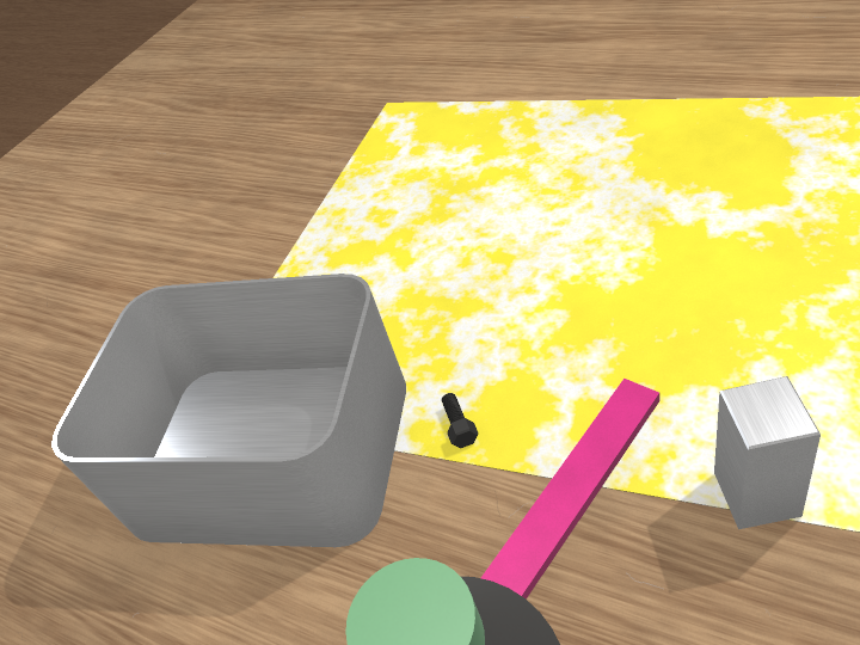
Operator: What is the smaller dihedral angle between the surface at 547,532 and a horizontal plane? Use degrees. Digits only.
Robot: 0
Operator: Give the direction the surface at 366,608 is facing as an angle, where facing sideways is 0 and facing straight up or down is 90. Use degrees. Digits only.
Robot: 90
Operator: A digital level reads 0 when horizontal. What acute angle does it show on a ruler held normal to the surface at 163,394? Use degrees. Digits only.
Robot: 0
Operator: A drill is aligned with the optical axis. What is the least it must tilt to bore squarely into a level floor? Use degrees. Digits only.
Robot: 46
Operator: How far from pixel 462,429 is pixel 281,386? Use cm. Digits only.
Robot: 11.7
